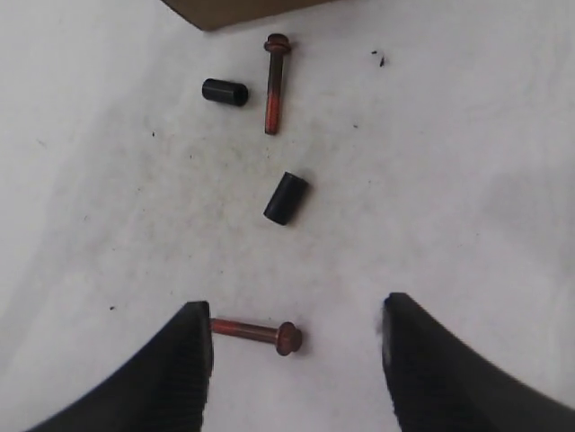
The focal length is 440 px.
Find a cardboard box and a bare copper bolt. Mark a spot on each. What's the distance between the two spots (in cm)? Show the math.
Cardboard box: pixel (208, 15), depth ≈ 34.1 cm
Bare copper bolt: pixel (276, 45), depth ≈ 31.3 cm
Difference in the image plane ≈ 6.2 cm
Depth difference = 34.1 − 31.3 = 2.8 cm
Total distance = √(difference in the image plane² + depth difference²) = √(6.2² + 2.8²) = 6.8 cm
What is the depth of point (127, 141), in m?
0.393
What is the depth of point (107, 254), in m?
0.379
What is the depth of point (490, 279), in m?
0.233
